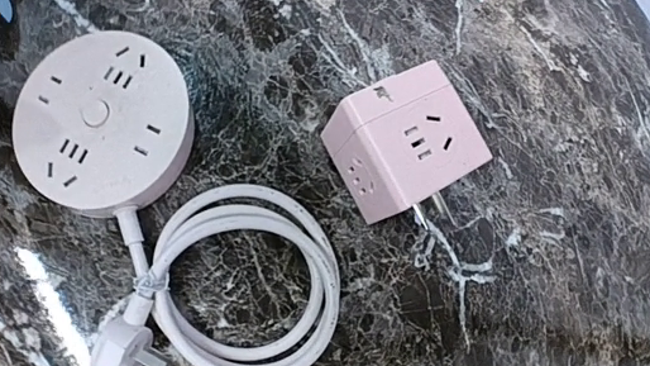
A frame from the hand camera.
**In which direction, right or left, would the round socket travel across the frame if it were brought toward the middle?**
right

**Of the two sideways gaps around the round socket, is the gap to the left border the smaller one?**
yes

